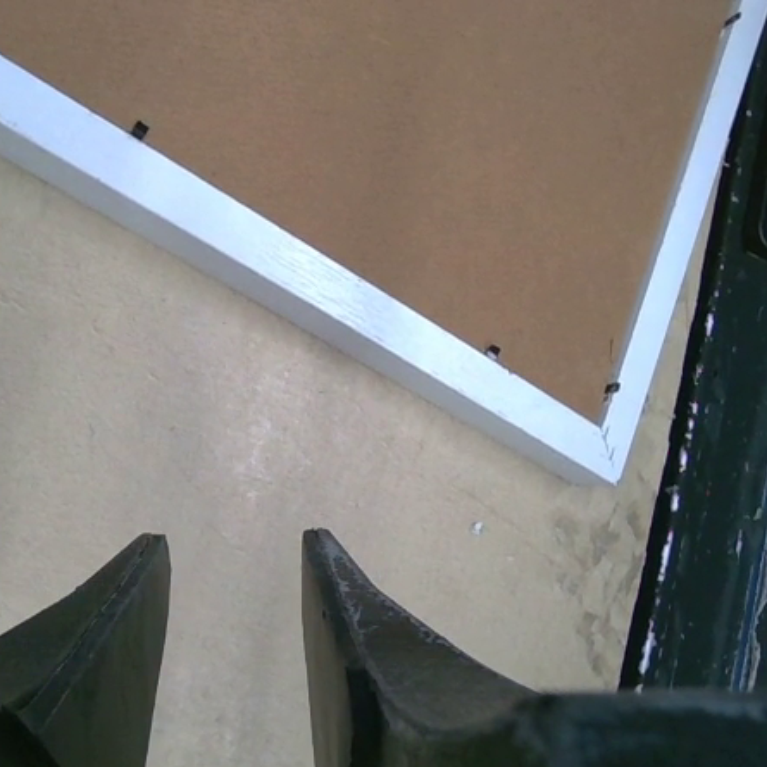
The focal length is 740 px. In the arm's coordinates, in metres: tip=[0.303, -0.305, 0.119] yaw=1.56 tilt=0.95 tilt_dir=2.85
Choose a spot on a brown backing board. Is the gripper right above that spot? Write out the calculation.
Brown backing board: at (448, 133)
Going straight down, the gripper lands at: (134, 515)
Gap right in the picture ≈ 0.121 m
Gap up in the picture ≈ 0.149 m
Picture right, in the arm's axes = (cos(yaw), sin(yaw)) = (cos(1.56), sin(1.56)) = (0.011, 1.000)
Picture up, in the arm's axes = (-sin(yaw), cos(yaw)) = (-1.000, 0.011)
Move = gap right · picture right + gap up · picture up = 0.121 · (0.011, 1.000) + 0.149 · (-1.000, 0.011) = (-0.148, 0.123) m
New position = tip + move = (0.303, -0.305) + (-0.148, 0.123) = (0.155, -0.182) m
Distance to move = √((-0.148)² + 0.123²) = 0.192 m
Lined up (within 0.02 m)? 0.192 ≥ 0.02, so no
